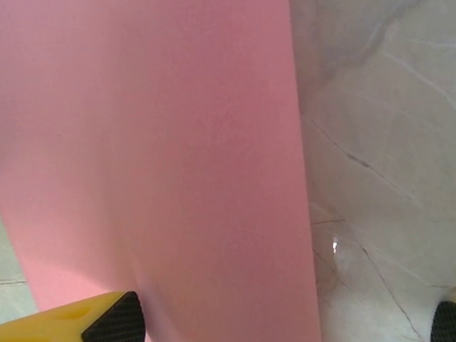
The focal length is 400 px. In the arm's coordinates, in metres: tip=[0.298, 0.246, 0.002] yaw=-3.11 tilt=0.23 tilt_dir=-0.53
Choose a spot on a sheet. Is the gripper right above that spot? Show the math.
Sheet: at (160, 138)
Where the gripper would land: (293, 311)
Gap right in the picture ≈ -0.025 m
Gap up in the picture ≈ 0.042 m
Picture right, in the arm's axes = (cos(yaw), sin(yaw)) = (cos(-3.11), sin(-3.11)) = (-1.000, -0.032)
Picture up, in the arm's axes = (-sin(yaw), cos(yaw)) = (0.032, -1.000)
Move = gap right × picture right + gap up × picture up = -0.025 × (-1.000, -0.032) + 0.042 × (0.032, -1.000) = (0.026, -0.041) m
New position = tip + move = (0.298, 0.246) + (0.026, -0.041) = (0.324, 0.205) m
Distance to move = √(0.026² + (-0.041)²) = 0.049 m
Lined up (within 0.02 m)? 0.049 ≥ 0.02, so no
